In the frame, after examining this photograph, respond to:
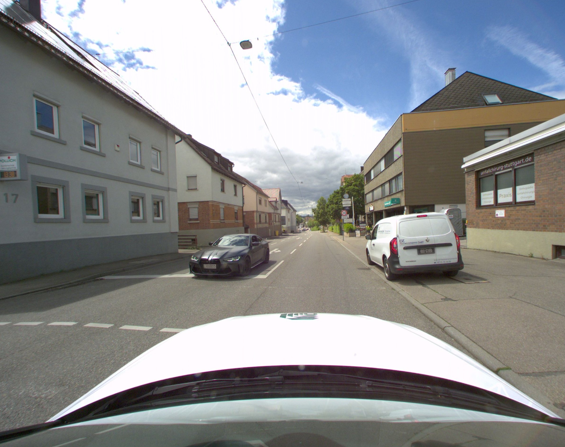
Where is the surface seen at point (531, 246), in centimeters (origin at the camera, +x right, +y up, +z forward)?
(897, -83, 769)

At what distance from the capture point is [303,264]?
9905 millimetres

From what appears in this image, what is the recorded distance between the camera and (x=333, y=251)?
584 inches

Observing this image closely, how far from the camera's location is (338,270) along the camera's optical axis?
27.5 feet

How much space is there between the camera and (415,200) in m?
19.2

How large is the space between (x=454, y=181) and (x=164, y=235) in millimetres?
22992

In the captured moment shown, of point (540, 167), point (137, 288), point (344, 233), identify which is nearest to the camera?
point (137, 288)

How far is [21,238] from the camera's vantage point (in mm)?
8339

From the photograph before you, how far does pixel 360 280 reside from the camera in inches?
260

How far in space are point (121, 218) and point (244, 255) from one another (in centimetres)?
838

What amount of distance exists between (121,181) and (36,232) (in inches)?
172

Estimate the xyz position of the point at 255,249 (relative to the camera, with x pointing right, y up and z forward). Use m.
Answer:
(-1.01, -1.00, 8.99)

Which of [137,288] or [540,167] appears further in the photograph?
[540,167]

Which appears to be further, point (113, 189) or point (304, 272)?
point (113, 189)

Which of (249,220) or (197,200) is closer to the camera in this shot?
(197,200)

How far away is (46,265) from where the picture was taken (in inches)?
351

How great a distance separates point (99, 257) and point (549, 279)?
15.7m

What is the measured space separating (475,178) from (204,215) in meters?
20.5

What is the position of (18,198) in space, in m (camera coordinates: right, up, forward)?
(-8.92, 0.82, 8.31)

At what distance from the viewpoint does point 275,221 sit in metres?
53.0

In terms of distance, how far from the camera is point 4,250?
7.85 metres

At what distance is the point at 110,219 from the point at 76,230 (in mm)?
1644

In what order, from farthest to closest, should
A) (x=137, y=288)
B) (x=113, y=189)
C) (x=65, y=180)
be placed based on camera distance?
(x=113, y=189) → (x=65, y=180) → (x=137, y=288)
